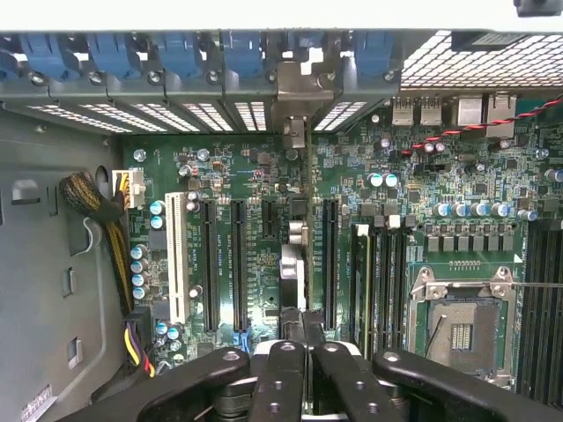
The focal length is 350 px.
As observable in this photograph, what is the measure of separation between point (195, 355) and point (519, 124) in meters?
0.27

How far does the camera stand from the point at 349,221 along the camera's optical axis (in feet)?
0.78

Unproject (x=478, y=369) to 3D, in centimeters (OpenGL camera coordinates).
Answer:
(14.2, -11.4, -24.6)

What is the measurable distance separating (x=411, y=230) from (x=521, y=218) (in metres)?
0.08

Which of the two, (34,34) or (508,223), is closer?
(34,34)

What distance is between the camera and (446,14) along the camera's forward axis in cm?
8.0

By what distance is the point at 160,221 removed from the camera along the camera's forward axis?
0.23 meters

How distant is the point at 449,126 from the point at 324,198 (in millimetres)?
90

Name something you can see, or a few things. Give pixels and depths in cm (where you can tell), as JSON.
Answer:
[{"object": "processor socket", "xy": [461, 330], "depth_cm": 24.4}, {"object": "gpu", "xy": [293, 264]}]

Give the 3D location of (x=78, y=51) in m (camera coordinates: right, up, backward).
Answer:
(-0.067, 0.053, -0.114)

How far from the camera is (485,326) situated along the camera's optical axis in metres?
0.24

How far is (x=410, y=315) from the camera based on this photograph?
0.24 meters

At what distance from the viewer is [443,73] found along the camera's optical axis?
17.0cm

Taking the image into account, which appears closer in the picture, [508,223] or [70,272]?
[70,272]

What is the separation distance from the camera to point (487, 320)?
0.24 meters

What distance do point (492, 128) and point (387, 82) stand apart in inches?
4.67

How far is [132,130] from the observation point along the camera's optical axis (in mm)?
208

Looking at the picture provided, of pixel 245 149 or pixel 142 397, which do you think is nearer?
pixel 142 397
